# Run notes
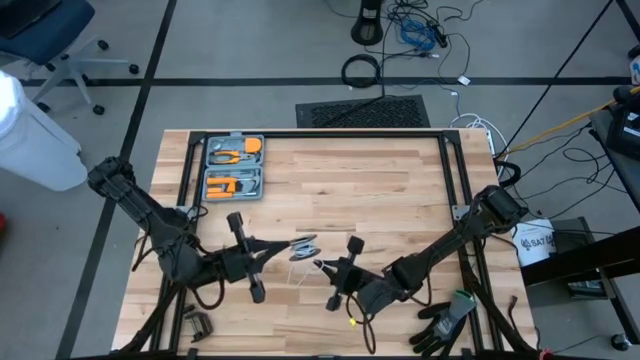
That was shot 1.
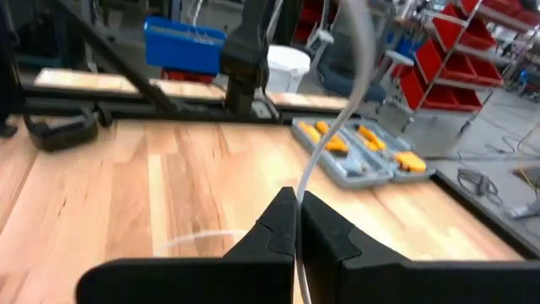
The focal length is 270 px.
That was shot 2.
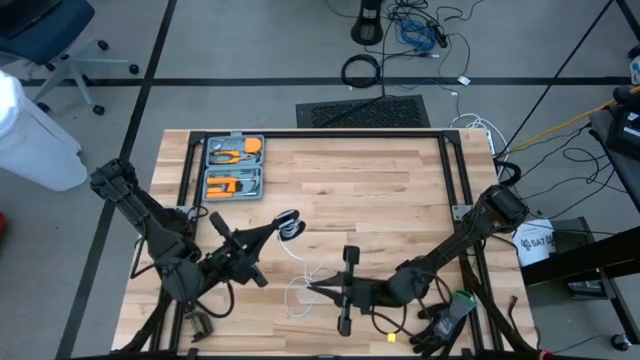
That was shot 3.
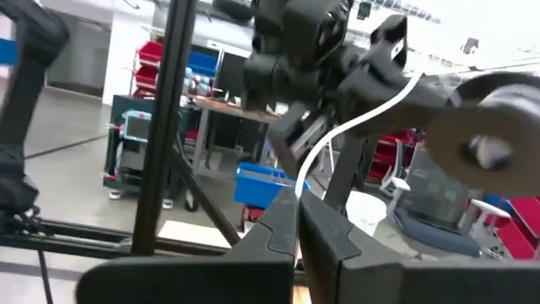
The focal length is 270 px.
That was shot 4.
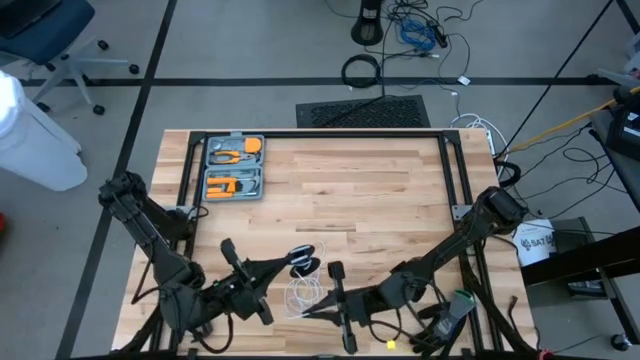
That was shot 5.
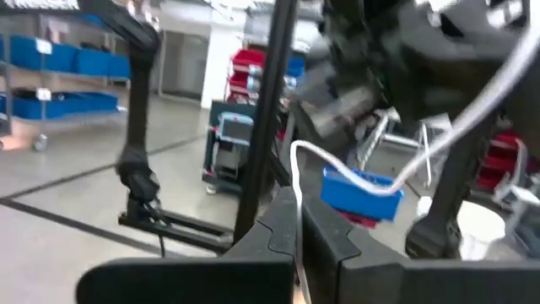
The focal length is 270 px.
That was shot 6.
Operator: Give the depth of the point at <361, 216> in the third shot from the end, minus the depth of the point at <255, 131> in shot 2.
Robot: 105.7 centimeters.
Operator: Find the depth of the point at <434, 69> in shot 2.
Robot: 266.4 centimeters.
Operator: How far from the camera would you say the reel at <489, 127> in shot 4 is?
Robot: 15.7 centimeters.
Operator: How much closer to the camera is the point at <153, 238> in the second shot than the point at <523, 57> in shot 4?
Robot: 337.1 centimeters.
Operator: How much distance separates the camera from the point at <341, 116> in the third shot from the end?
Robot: 22.6 centimeters.
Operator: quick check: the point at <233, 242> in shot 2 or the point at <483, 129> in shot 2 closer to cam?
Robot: The point at <233, 242> in shot 2.
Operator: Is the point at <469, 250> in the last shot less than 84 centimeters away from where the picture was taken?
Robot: No.
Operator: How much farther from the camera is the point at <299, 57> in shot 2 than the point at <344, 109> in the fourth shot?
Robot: 152.8 centimeters.
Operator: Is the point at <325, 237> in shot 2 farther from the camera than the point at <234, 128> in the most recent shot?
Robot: No.
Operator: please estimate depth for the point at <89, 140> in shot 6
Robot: 341.7 centimeters.
